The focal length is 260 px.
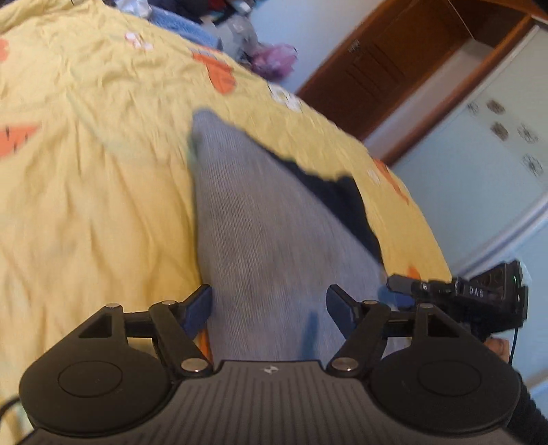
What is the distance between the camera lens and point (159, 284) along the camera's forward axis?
0.152 metres

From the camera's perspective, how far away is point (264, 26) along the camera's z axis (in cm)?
162.8

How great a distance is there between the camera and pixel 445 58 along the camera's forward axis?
1.685 m

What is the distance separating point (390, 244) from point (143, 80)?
0.465 meters

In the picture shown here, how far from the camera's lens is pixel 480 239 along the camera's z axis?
822 mm

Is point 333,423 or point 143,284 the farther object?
point 143,284

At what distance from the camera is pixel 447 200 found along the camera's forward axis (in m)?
1.037

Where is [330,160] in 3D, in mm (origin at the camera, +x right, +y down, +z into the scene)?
(116, -131, 472)

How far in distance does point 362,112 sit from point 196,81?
237.9cm

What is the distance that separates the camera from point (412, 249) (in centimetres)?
49.5

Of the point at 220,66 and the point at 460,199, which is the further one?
the point at 460,199

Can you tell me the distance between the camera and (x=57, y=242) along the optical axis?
11.7cm

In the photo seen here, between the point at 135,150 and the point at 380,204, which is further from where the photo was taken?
the point at 380,204

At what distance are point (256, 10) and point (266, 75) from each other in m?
0.638

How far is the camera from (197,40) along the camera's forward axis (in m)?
0.531

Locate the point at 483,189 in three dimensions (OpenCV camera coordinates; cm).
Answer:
(97.0, -17.8, 85.6)

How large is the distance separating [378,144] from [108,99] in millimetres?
2625

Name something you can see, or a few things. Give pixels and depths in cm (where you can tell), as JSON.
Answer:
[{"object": "brown wooden door", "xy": [393, 58], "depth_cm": 178.8}, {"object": "yellow bedsheet", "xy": [96, 170], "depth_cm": 16.2}, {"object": "grey knitted sock", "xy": [260, 219]}, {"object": "pale wardrobe panel", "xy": [480, 164], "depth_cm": 89.3}]
